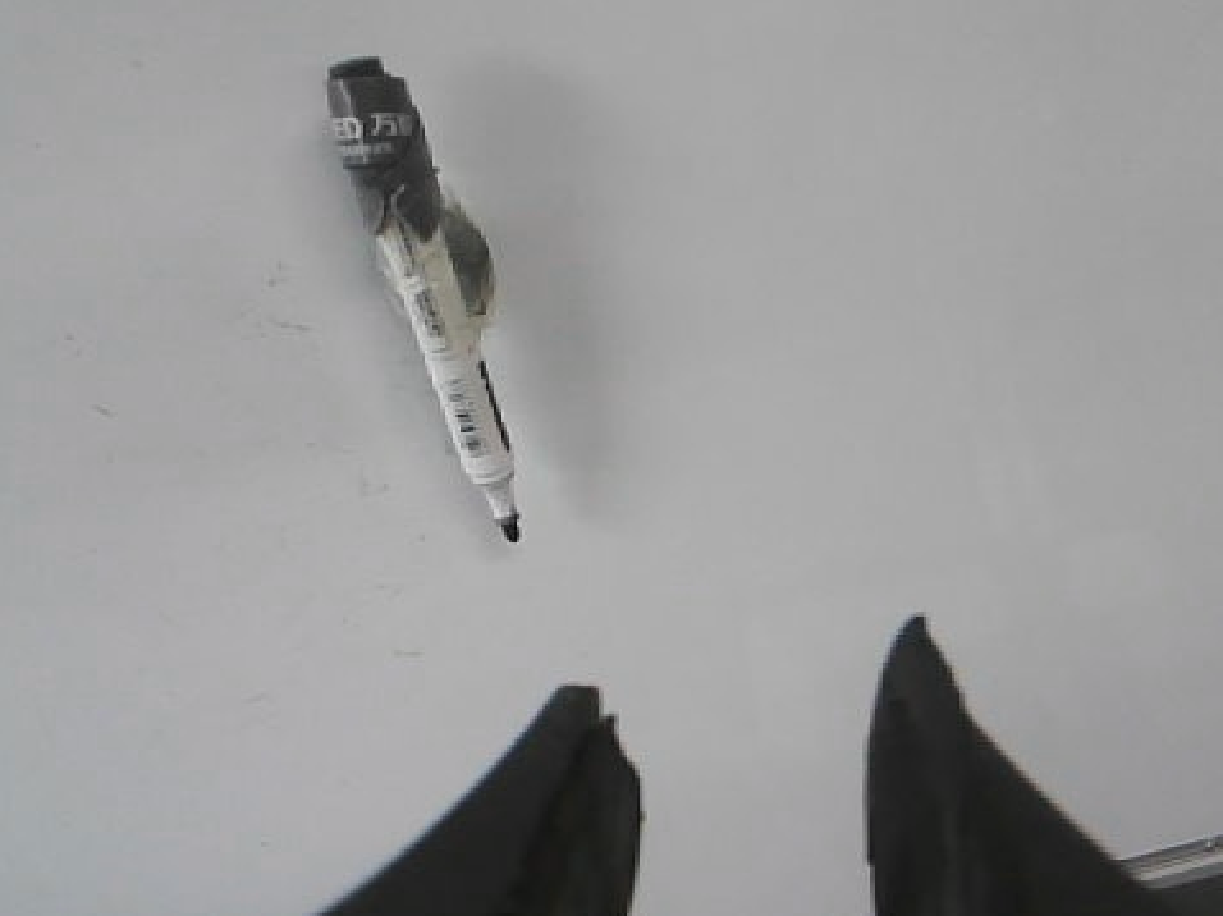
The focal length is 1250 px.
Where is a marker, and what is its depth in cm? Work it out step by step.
Position in the image: (431, 249)
Opposite edges: (352, 60), (508, 439)
Size in the image = sqrt((508 - 352)**2 + (439 - 60)**2) = 410 px
Actual size ~ 10.5 cm
Depth = focal length * actual size / size in the image = 1250 * 10.5 / 410 = 32.0 cm
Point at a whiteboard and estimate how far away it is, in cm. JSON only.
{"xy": [1068, 295], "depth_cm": 38.7}
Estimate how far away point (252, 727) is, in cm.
39.3
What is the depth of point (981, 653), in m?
0.434
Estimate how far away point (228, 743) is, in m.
0.394
